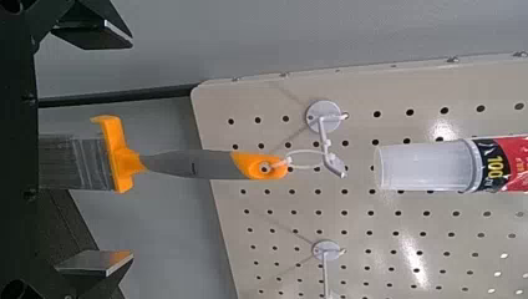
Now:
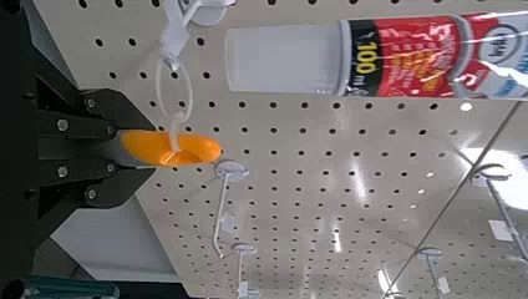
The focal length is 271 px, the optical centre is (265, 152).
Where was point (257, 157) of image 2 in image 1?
[353, 237]
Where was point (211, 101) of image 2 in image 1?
[317, 189]
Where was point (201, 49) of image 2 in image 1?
[315, 149]
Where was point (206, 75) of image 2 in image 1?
[317, 168]
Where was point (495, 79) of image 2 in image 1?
out of view
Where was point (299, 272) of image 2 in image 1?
out of view
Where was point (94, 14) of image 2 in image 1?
[238, 128]
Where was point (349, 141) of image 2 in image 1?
[443, 222]
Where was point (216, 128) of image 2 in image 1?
[318, 212]
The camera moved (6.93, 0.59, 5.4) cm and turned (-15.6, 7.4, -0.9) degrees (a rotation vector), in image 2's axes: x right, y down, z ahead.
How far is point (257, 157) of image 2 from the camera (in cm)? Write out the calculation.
Match in image 1: (353, 237)
Lens distortion: small
Corrected for the turn = (353, 237) rotated by (15.6, -7.4, 0.9) degrees = (312, 160)
Shift in x = 312 - 257 = 55 px
Pixels from centre = 312 - 265 = 47 px
Depth = (focal length × move right - pixels from centre × move ahead) / shift = (271 × 6.93 - 47 × 5.4) / 55 = (1878.03 - 253.8) / 55 = 1624.23 / 55 = 29.5 cm
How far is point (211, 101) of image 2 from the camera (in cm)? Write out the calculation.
Match in image 1: (317, 189)
Lens distortion: small
Corrected for the turn = (317, 189) rotated by (15.6, -7.4, 0.9) degrees = (281, 115)
Shift in x = 281 - 211 = 70 px
Pixels from centre = 281 - 265 = 16 px
Depth = (focal length × move right - pixels from centre × move ahead) / shift = (271 × 6.93 - 16 × 5.4) / 70 = (1878.03 - 86.4) / 70 = 1791.63 / 70 = 25.6 cm
